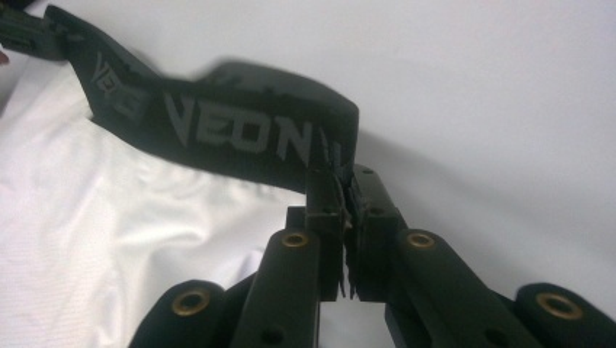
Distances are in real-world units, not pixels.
Kindly provide the distance between pixel [469, 50] and pixel [336, 261].
Answer:
about 163 mm
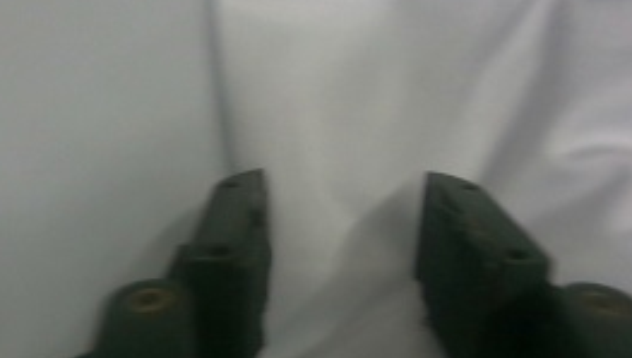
Kindly provide the distance between pixel [42, 277] and pixel [104, 236].
Answer:
about 16 mm
